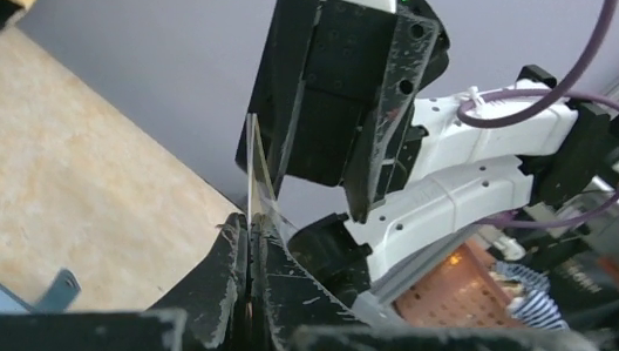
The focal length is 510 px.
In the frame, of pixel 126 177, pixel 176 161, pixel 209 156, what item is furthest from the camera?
pixel 209 156

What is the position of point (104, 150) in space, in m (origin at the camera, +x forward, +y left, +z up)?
(0.605, 0.255, 0.031)

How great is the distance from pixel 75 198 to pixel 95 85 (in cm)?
32.6

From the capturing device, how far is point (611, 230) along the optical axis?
1.053 meters

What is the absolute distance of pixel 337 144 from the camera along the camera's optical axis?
0.287m

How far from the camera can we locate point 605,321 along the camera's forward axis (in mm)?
1431

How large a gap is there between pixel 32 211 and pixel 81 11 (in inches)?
15.92

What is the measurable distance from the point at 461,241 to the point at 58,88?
67.6 centimetres

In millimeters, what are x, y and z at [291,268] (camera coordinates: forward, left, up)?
(100, 4, -18)

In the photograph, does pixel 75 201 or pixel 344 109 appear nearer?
pixel 344 109

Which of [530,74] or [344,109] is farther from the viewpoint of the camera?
[530,74]

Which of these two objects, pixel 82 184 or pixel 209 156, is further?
pixel 209 156

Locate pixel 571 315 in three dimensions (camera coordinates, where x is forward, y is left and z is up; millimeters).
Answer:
(1481, -708, -380)

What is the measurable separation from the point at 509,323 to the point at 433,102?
590 millimetres

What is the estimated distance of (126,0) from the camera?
2.349ft

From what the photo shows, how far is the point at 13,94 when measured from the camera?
53.9cm

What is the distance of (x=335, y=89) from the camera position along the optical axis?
27.9cm

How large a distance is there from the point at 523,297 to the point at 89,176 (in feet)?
2.408

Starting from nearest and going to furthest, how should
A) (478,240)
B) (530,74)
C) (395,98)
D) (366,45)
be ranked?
1. (395,98)
2. (366,45)
3. (530,74)
4. (478,240)

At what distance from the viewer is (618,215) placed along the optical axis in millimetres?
1015

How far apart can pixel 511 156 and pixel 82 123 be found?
499mm

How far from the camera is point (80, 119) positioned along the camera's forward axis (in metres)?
0.611

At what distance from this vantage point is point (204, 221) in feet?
2.195
